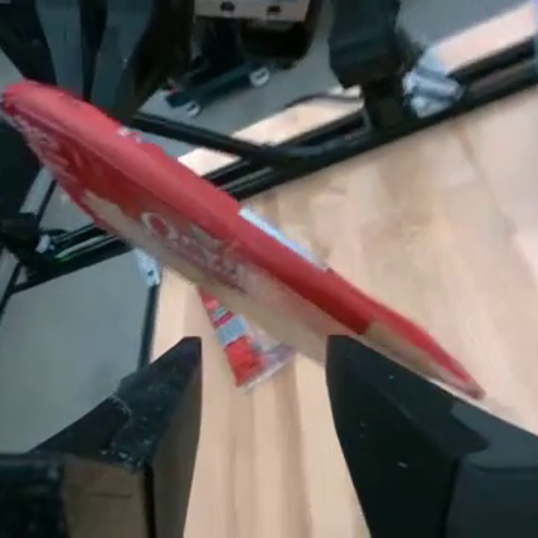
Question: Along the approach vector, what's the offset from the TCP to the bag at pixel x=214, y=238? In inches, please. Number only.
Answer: 1.1

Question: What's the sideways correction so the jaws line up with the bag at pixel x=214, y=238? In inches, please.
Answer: left: 0.4

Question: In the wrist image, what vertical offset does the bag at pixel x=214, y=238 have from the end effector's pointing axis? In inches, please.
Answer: up: 0.7

